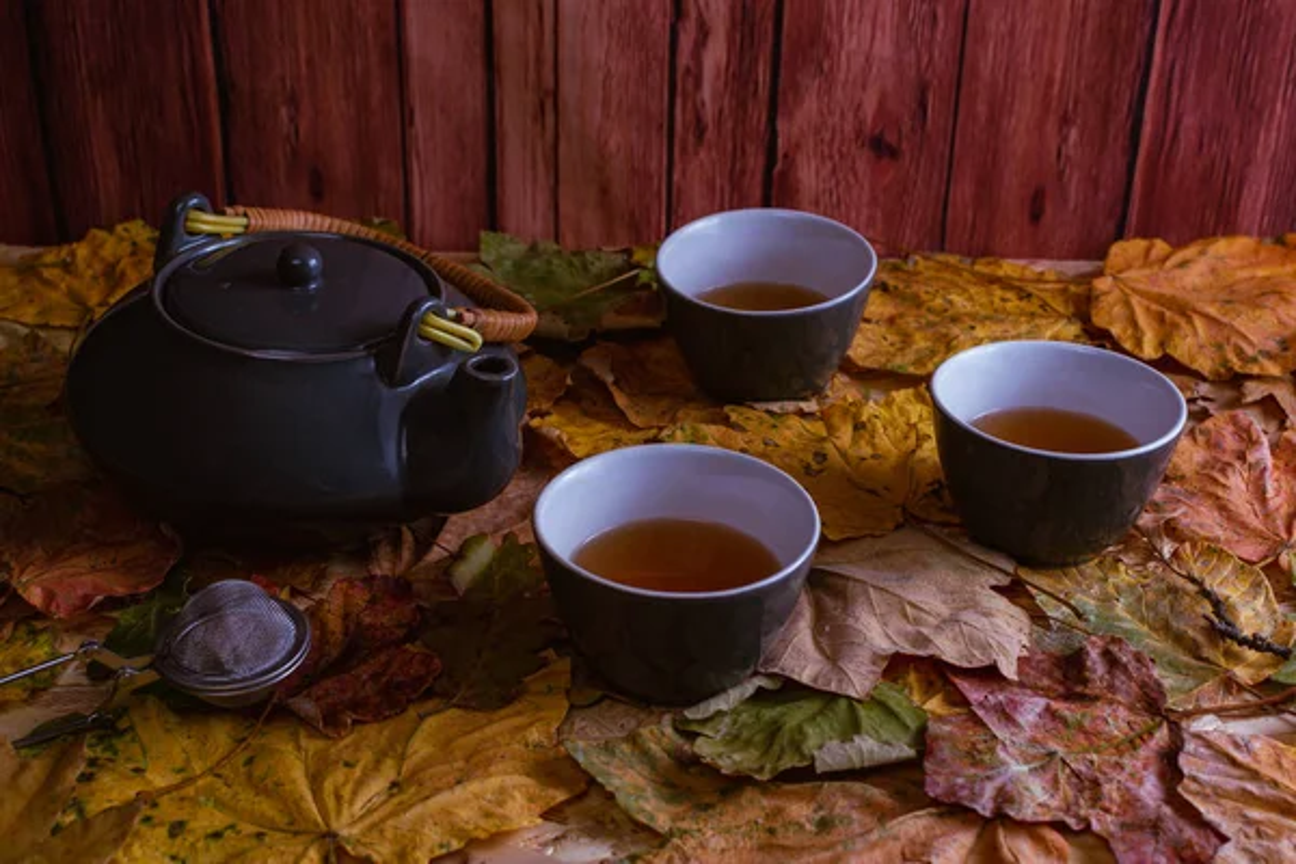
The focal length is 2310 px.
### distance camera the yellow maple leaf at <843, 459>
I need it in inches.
33.1 in

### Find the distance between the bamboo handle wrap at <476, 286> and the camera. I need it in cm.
80.9 cm

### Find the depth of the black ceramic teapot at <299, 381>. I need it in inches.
28.8 in

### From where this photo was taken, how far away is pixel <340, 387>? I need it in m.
0.735 m

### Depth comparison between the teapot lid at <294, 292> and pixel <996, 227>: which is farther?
pixel <996, 227>

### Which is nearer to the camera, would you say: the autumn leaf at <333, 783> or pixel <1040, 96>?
the autumn leaf at <333, 783>

